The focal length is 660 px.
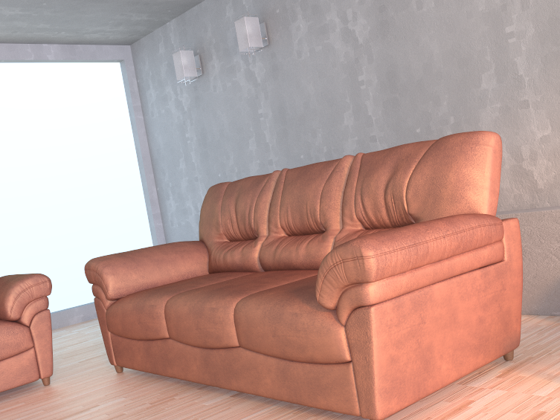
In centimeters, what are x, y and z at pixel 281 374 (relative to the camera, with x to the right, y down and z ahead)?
(1, 62, 248)

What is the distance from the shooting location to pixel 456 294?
238cm

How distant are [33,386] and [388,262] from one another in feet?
8.11

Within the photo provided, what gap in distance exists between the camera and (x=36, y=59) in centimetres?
579

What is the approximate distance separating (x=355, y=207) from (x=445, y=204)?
0.49 m

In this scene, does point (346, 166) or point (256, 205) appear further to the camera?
point (256, 205)

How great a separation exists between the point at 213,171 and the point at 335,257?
3.61m

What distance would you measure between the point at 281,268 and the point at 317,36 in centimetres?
190

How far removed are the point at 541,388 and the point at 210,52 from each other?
3939 mm

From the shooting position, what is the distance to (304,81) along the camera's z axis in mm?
4653

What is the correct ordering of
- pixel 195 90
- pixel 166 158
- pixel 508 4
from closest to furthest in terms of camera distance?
pixel 508 4 → pixel 195 90 → pixel 166 158

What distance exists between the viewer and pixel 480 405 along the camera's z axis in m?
2.26

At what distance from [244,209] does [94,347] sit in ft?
5.49

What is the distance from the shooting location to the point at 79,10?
5.11 m

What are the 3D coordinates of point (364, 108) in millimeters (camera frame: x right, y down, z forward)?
(542, -651, 4276)

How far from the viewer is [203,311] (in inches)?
111

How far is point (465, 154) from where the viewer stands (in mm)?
2645

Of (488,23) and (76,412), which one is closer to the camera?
(76,412)

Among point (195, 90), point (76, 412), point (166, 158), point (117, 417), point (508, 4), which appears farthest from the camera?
point (166, 158)

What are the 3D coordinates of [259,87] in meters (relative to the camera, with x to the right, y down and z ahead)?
(-0.16, -0.93, 5.03)

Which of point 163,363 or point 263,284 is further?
point 163,363

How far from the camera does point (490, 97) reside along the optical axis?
11.8 feet

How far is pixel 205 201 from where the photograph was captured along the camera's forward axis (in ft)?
13.3
